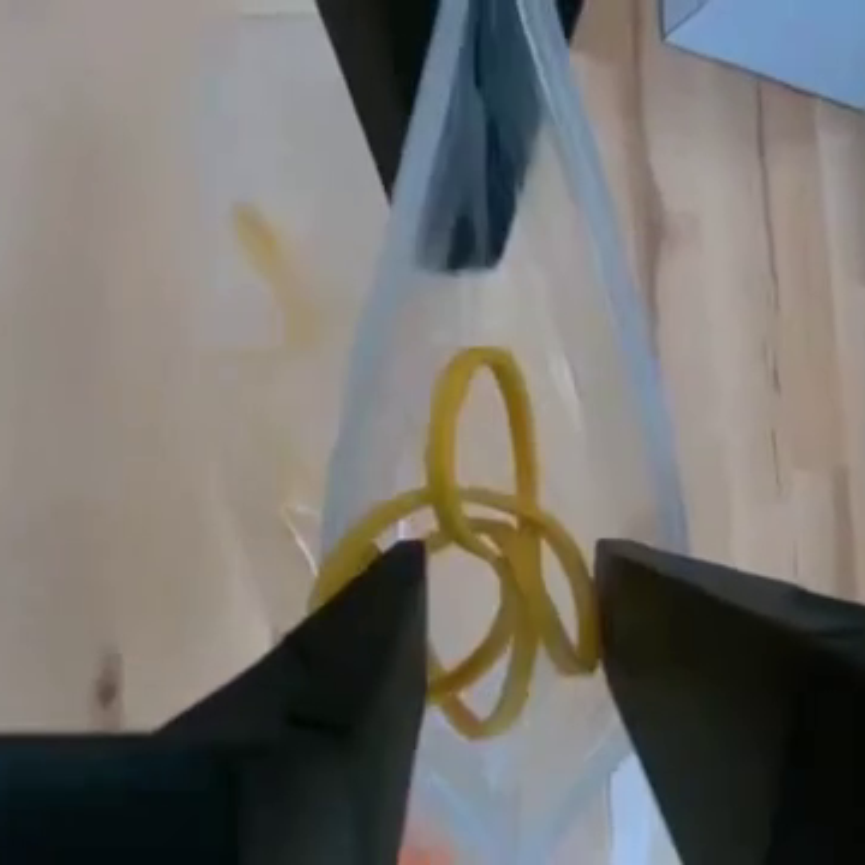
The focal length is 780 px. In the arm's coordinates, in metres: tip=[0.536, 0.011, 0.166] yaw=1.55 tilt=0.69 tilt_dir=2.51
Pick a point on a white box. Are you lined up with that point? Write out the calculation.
White box: pixel (854, 49)
Spot straight below the gripper: (252, 578)
Offset right in the image ≈ 0.280 m
Offset up in the image ≈ 0.262 m
Image right, in the arm's axes = (cos(yaw), sin(yaw)) = (cos(1.55), sin(1.55)) = (0.021, 1.000)
Image up, in the arm's axes = (-sin(yaw), cos(yaw)) = (-1.000, 0.021)
Move = offset right × image right + offset up × image up = 0.280 × (0.021, 1.000) + 0.262 × (-1.000, 0.021) = (-0.256, 0.286) m
Goal = tip + move = (0.536, 0.011) + (-0.256, 0.286) = (0.280, 0.297) m
Distance to move = √((-0.256)² + 0.286²) = 0.384 m
Lined up (within 0.02 m)? 0.384 ≥ 0.02, so no
